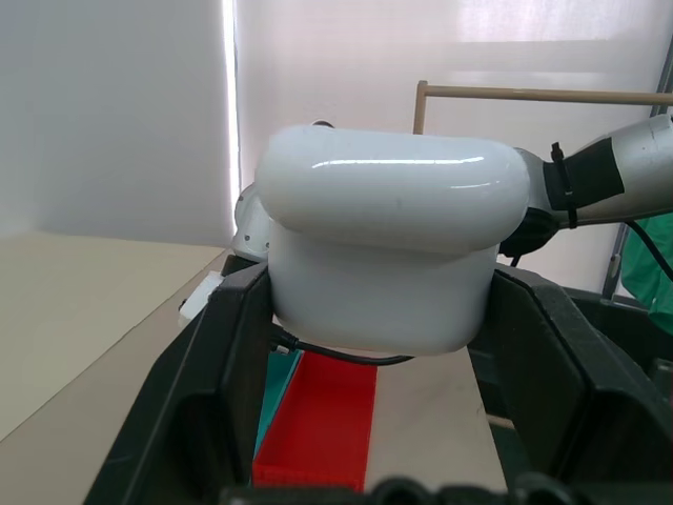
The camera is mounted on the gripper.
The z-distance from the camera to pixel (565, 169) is 307 mm.
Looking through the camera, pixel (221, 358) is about 65 mm away.
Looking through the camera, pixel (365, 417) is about 350 mm away.
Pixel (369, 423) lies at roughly 344 mm from the camera.
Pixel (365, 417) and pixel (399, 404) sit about 38 mm from each other.
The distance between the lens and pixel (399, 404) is 371 mm.
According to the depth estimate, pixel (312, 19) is 957 mm from the camera.
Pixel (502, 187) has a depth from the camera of 73 mm.
